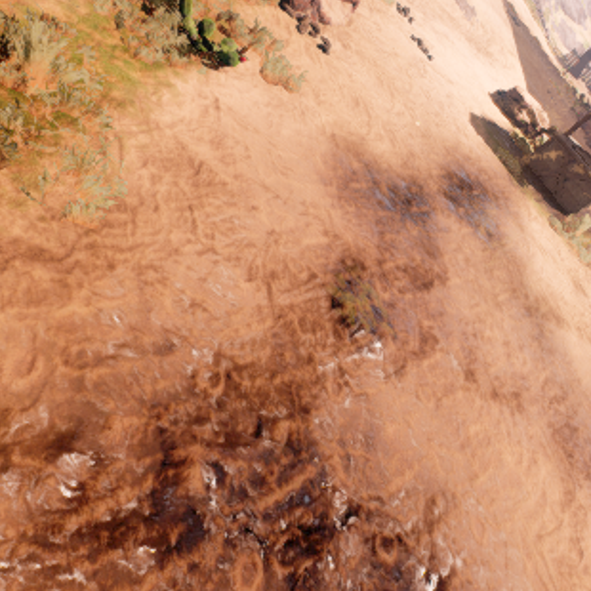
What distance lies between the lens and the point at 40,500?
260 cm

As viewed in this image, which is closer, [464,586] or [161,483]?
[161,483]

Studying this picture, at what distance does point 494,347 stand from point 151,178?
12.2 feet

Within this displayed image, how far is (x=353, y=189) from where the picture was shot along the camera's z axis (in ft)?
19.7

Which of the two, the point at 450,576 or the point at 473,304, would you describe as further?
the point at 473,304

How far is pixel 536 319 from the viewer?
7.20m

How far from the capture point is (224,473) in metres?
3.22

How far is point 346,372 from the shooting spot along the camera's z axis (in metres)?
4.29

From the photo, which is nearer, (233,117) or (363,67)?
(233,117)

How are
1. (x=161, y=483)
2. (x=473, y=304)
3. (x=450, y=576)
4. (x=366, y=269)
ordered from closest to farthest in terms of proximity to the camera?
1. (x=161, y=483)
2. (x=450, y=576)
3. (x=366, y=269)
4. (x=473, y=304)

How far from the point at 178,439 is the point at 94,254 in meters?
1.11

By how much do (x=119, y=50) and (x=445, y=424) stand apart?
12.6ft

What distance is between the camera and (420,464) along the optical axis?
4254 mm

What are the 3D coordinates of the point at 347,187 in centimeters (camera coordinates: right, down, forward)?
(53, -109, 594)

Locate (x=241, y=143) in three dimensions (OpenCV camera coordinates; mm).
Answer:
(-450, -1297, 5081)

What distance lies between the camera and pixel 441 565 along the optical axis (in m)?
3.85

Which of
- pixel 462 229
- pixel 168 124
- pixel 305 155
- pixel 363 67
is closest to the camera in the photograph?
pixel 168 124

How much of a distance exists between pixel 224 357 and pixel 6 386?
1213 mm

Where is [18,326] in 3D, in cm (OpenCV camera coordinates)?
(-127, 13, 293)

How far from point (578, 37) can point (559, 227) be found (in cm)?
3657

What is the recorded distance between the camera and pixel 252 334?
3.91 m

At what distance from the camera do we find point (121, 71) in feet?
14.8

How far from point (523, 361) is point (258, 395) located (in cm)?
367
